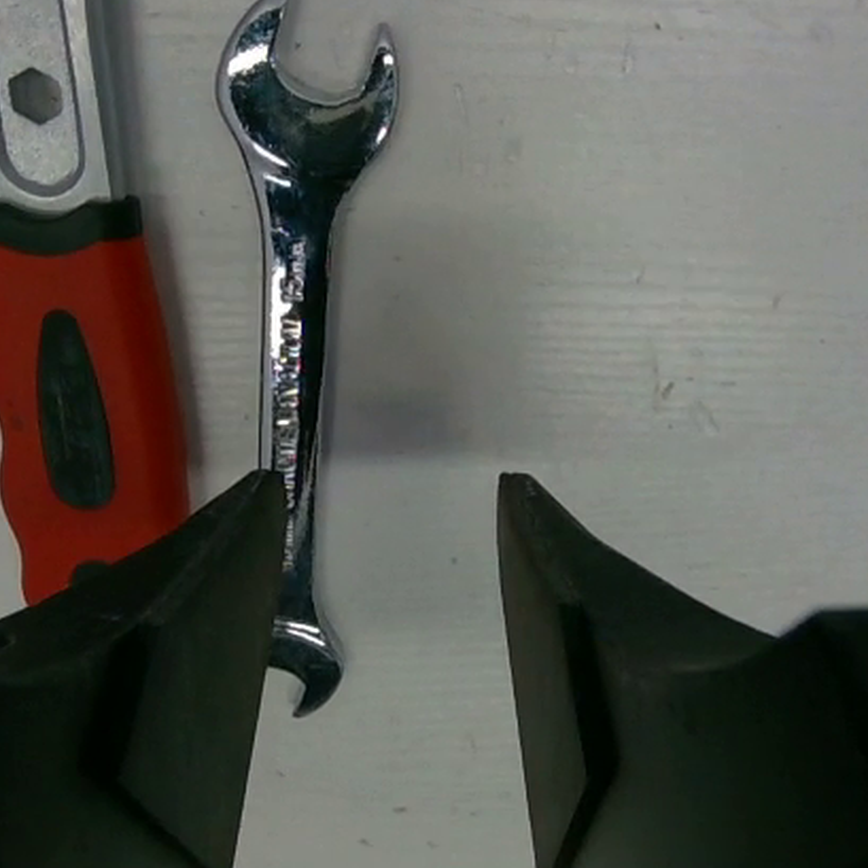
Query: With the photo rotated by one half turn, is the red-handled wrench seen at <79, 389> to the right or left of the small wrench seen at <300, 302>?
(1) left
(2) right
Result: 2
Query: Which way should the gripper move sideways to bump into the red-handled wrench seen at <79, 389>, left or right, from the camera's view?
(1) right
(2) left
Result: 2
